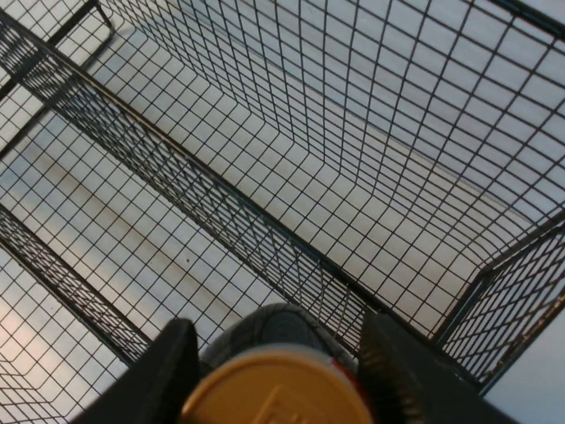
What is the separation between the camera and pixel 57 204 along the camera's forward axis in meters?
0.375

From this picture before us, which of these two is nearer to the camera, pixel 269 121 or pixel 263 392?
pixel 263 392

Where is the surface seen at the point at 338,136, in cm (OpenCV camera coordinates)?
(3.9, -5.4, 38.2)

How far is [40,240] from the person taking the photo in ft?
1.146

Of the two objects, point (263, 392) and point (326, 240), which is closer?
point (263, 392)

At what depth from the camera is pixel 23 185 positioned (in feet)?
1.247

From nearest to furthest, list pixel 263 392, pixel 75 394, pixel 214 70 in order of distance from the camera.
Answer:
pixel 263 392, pixel 75 394, pixel 214 70

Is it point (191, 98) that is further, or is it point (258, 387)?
point (191, 98)

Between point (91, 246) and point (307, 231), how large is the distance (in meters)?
0.151

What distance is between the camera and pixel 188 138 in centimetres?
39.3

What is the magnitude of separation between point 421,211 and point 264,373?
0.310 m

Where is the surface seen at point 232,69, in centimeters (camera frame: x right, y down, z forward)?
(-3.8, -10.8, 40.4)

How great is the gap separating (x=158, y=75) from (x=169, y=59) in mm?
15

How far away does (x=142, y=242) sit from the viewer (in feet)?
1.187

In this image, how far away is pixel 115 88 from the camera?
1.329 ft

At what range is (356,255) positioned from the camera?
36.6 cm

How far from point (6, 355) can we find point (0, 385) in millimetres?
19

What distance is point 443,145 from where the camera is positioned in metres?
0.375

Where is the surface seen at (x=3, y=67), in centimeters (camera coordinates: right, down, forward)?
(-20.9, -10.9, 39.2)

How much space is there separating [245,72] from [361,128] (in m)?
0.097

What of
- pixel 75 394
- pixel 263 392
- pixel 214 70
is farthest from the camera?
pixel 214 70

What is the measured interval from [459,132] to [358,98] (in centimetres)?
7.3

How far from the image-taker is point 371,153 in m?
0.380
